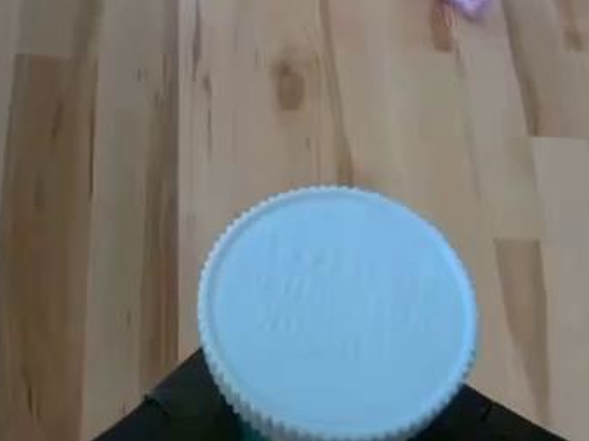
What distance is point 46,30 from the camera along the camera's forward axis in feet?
1.010

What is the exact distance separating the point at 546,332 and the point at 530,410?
46mm

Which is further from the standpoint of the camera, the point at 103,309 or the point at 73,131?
the point at 73,131

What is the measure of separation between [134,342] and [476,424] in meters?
0.225

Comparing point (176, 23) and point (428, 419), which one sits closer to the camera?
point (428, 419)

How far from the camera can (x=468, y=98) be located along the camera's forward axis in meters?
0.368

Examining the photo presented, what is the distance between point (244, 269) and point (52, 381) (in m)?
0.224

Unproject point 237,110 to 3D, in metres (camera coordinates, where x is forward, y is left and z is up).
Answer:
(0.322, 0.033, 0.062)

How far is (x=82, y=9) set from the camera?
31.8 centimetres

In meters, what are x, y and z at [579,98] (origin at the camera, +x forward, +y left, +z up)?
(0.392, -0.189, 0.081)

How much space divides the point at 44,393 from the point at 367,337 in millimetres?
232

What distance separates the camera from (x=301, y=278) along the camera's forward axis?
66 millimetres

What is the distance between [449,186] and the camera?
344 mm

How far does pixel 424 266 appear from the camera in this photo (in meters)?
0.069

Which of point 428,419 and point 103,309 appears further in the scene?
point 103,309

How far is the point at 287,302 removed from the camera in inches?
2.55

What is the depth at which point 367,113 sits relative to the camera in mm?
345

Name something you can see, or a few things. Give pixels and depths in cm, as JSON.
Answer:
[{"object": "medicine bottle", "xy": [336, 327], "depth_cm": 6.4}]
